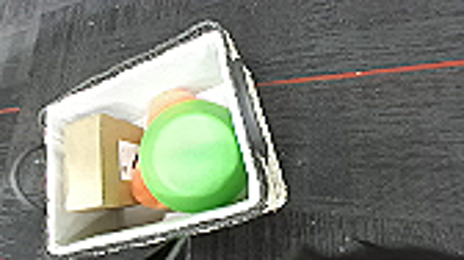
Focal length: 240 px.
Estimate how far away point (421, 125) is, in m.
0.386
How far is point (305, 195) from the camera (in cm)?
42.7
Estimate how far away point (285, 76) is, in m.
0.490
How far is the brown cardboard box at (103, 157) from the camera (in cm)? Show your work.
Actual span ≈ 16.5 cm
Opposite edges: (103, 114), (103, 206)
Span in the image = 206 - 114 = 92 px
Distance = focal length · actual span / span in the image = 240 · 16.5 / 92 = 43.0 cm
